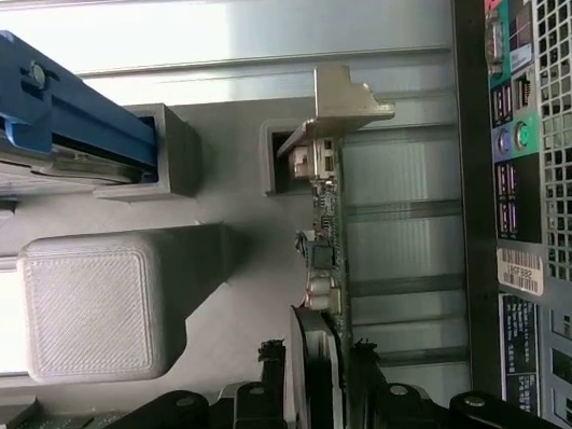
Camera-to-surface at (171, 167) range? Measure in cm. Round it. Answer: 18 cm.
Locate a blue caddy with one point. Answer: (47, 112)
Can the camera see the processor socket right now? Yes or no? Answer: No.
